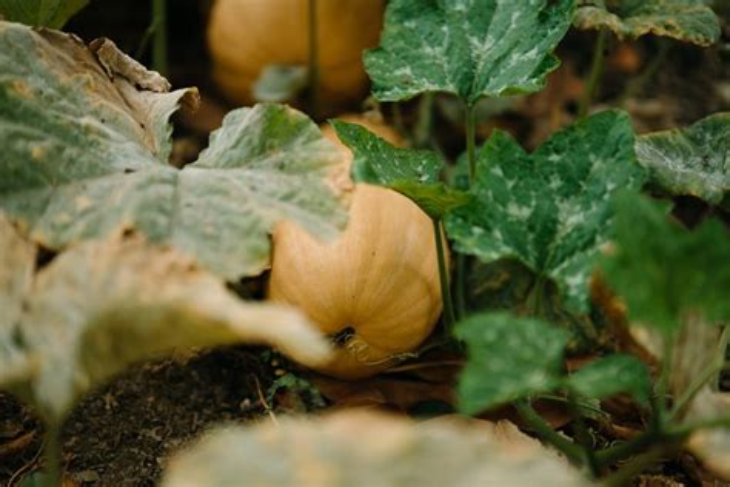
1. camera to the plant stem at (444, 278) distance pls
1.40 metres.
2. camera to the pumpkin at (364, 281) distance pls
1.42 metres.
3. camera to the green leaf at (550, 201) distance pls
1.29 metres.
